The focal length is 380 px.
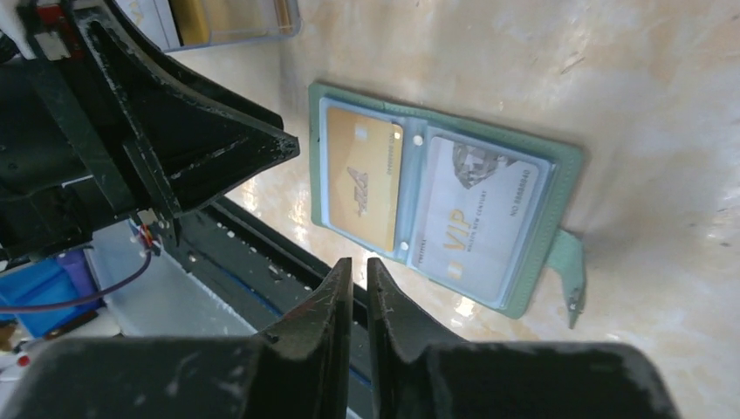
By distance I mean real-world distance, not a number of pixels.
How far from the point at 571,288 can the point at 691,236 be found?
0.06 m

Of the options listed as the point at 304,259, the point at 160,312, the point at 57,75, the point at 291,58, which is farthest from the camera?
the point at 160,312

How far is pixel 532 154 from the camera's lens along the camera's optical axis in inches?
6.71

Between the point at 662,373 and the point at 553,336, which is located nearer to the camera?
the point at 662,373

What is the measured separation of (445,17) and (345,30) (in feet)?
0.20

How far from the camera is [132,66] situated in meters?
0.16

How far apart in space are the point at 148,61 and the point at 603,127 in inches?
7.64

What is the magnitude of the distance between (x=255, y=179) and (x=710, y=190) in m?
0.29

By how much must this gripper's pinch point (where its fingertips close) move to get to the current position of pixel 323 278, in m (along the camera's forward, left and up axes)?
(0.175, 0.036, -0.036)

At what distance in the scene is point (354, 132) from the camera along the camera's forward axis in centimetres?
22.2

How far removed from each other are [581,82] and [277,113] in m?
0.19

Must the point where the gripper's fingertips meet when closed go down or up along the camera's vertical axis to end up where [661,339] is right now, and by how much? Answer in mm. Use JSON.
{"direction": "down", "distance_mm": 39}

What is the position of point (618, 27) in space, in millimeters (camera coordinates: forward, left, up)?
(139, -92, 69)

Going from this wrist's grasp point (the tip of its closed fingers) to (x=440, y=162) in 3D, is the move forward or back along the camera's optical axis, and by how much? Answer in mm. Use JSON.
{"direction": "forward", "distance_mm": 47}

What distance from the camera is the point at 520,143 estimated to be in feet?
0.57

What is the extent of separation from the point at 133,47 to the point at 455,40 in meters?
0.14

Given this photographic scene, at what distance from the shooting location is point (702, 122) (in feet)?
0.45

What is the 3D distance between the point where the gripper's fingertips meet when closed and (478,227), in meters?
0.08

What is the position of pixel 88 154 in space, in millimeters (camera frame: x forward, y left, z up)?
(160, 121, 25)

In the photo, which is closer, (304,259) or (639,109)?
(639,109)

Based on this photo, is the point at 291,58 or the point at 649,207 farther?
the point at 291,58

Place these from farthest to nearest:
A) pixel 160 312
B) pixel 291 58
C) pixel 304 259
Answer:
pixel 160 312
pixel 304 259
pixel 291 58

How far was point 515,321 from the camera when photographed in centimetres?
22.0

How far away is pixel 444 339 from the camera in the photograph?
7.2cm

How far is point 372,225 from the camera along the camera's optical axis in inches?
9.69

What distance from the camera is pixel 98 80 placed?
0.503ft

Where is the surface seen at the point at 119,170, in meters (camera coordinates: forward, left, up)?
(0.172, 0.115, 0.019)
